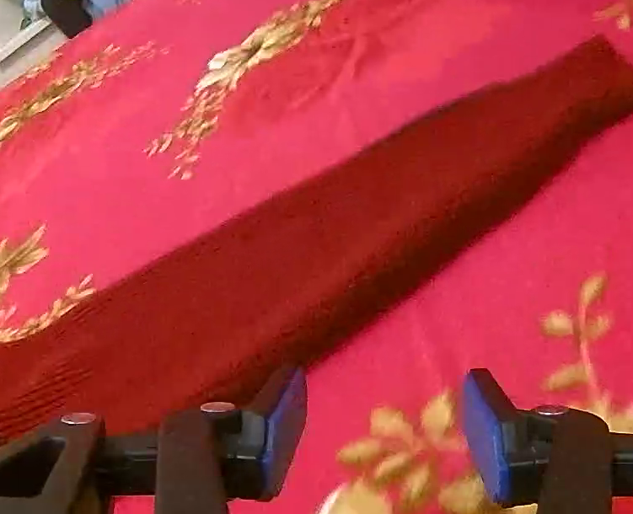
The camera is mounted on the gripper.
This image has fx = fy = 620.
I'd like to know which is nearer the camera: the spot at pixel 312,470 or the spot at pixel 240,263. The spot at pixel 312,470
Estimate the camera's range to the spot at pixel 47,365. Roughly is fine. Around 367 millimetres
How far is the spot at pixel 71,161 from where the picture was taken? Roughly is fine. Around 690 millimetres
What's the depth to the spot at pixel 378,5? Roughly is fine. Around 593 millimetres
